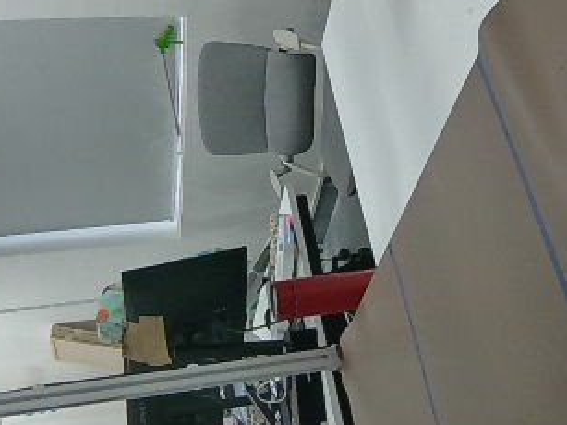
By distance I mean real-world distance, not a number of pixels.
The direct distance between the spot at (x=427, y=93) and the spot at (x=457, y=292) works out to 406 mm.
Seen from the camera, the spot at (x=427, y=93) lies at a depth of 1261 mm.
In camera coordinates, the spot at (x=442, y=313) has a depth of 1011 mm.
The camera depth at the spot at (x=447, y=344) is 1001 mm.
The estimated depth of the spot at (x=383, y=87) from the camera is 1464 mm.
From the viewpoint of this photo, the spot at (x=290, y=117) is 3122 mm away.
The spot at (x=457, y=292) sits 958 mm from the camera.
